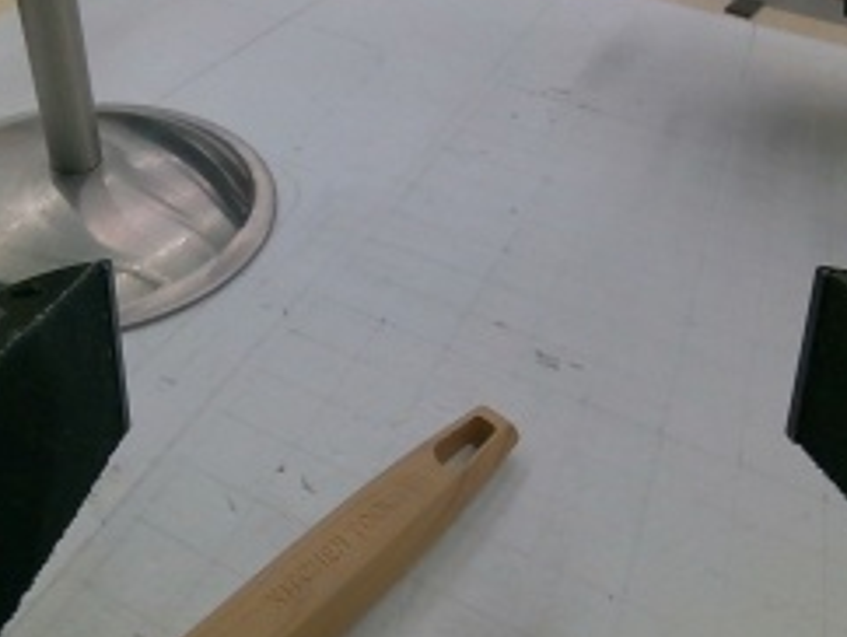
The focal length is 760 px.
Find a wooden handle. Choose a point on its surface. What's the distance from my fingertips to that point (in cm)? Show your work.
Where the fingertips would meet: at (446, 309), depth: about 11.4 cm
Wooden handle: at (285, 617), depth: about 16.0 cm
Forward = object depth - fingertip depth = 16.0 - 11.4 = 4.6 cm
Right of the fingertips: about -3.0 cm
Down from the fingertips: about 6.8 cm
Straight-line distance = sqrt(forward^2 + right^2 + down^2) = sqrt(4.6^2 + (-3.0)^2 + 6.8^2) = 8.7 cm
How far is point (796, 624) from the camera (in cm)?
18.9
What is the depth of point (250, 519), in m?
0.197
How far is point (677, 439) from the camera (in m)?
0.231
